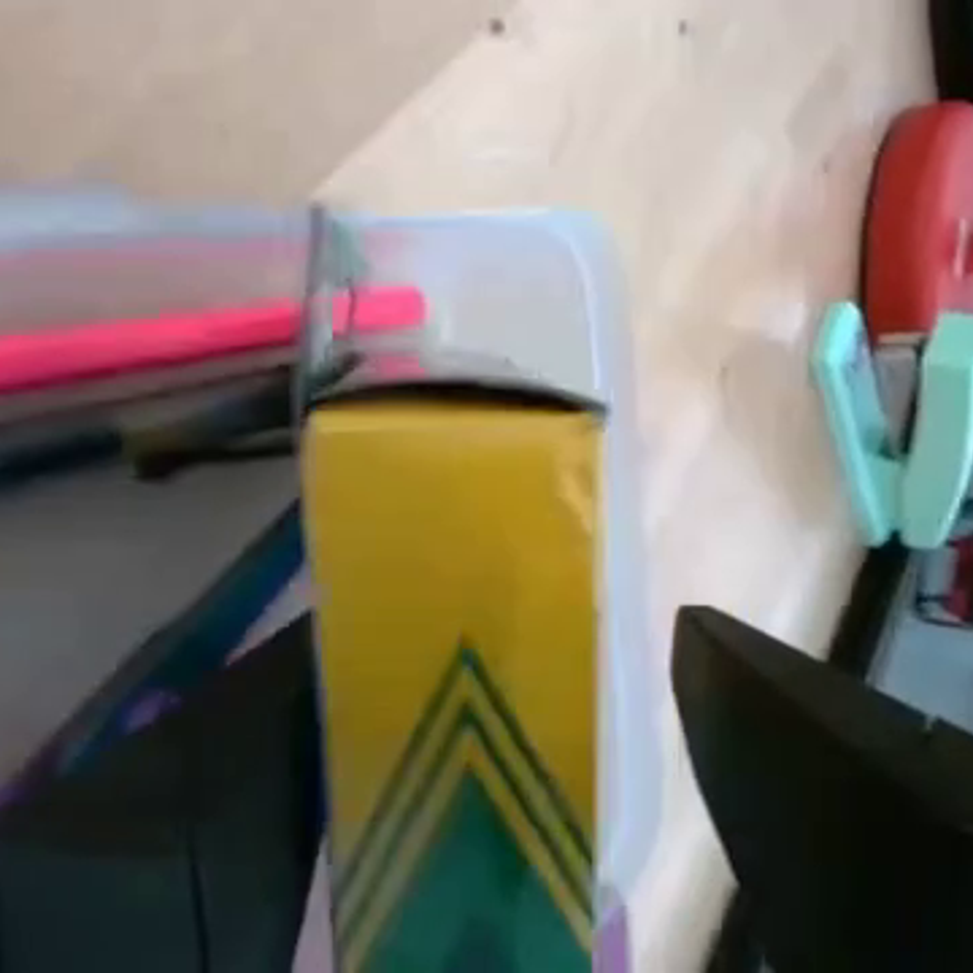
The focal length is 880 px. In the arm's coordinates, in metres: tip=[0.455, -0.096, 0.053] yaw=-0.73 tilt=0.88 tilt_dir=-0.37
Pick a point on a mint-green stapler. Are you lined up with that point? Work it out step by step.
Mint-green stapler: pixel (901, 463)
Going straight down, the gripper lands at: (230, 582)
Error right in the image ≈ 0.307 m
Error up in the image ≈ 0.011 m
Image right, in the arm's axes = (cos(yaw), sin(yaw)) = (cos(-0.73), sin(-0.73)) = (0.745, -0.667)
Image up, in the arm's axes = (-sin(yaw), cos(yaw)) = (0.667, 0.745)
Move = error right * image right + error up * image up = 0.307 * (0.745, -0.667) + 0.011 * (0.667, 0.745) = (0.236, -0.197) m
Goal = tip + move = (0.455, -0.096) + (0.236, -0.197) = (0.691, -0.293) m
Distance to move = sqrt(0.236^2 + (-0.197)^2) = 0.307 m
Lined up (within 0.02 m)? 0.307 >= 0.02, so no
